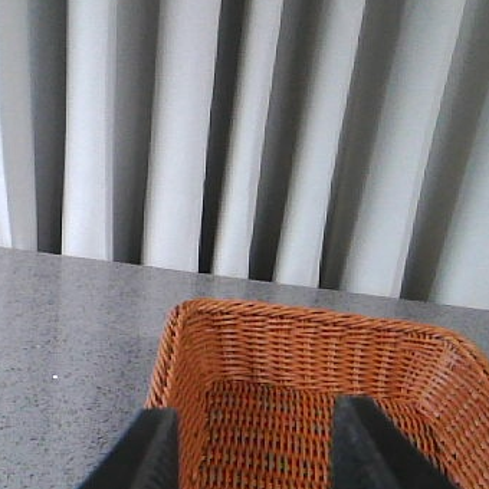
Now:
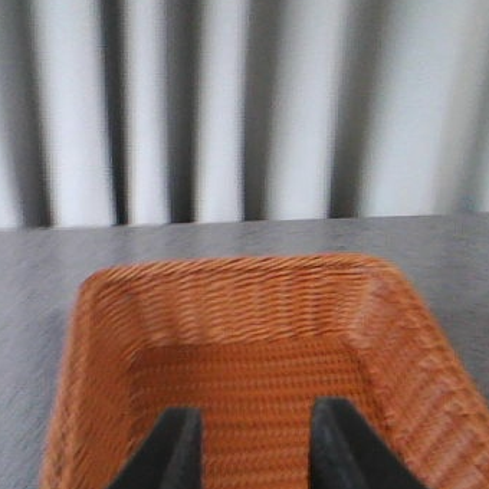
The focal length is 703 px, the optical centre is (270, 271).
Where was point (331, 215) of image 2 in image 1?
[406, 297]
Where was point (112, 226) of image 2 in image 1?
[197, 272]
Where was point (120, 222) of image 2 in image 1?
[201, 271]
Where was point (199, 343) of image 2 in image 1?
[273, 383]
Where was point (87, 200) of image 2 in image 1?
[176, 244]
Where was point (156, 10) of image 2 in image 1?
[276, 81]
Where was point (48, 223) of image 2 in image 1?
[137, 261]
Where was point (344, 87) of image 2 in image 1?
[437, 176]
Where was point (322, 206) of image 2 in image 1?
[397, 288]
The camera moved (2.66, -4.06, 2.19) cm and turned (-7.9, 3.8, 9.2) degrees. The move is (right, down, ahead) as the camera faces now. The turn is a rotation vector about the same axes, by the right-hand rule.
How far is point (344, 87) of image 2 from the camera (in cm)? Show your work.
Same point in image 1: (437, 176)
Lens distortion: small
With the camera's turn undone = (437, 176) rotated by (7.9, -3.8, -9.2) degrees = (368, 54)
Disparity in y = 54 - 87 = -33 px
Pixels from centre = 54 - 271 = -217 px
Depth = (focal length * move down - pixels from centre * move ahead) / disparity = (703 * (-4.06) - (-217) * 2.19) / (-33) = (-2854.18 - (-475.23)) / (-33) = -2378.95 / (-33) = 72.1 cm
